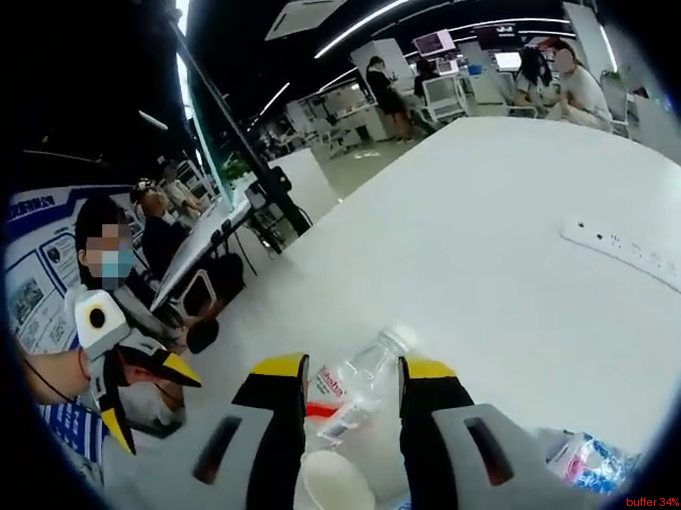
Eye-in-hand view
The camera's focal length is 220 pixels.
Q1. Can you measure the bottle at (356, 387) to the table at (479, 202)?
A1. 12.3 inches.

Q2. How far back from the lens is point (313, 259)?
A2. 15.6 inches.

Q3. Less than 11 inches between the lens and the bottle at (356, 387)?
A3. Yes.

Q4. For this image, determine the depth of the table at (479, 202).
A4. 12.0 inches.

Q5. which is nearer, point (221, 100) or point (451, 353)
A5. Point (451, 353).

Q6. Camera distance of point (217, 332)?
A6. 14.4 inches.

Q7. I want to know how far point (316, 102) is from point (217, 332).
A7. 216.8 inches.

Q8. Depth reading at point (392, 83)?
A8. 97.5 inches.

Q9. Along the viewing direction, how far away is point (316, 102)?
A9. 169.2 inches.

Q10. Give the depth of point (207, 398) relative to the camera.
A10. 9.9 inches.

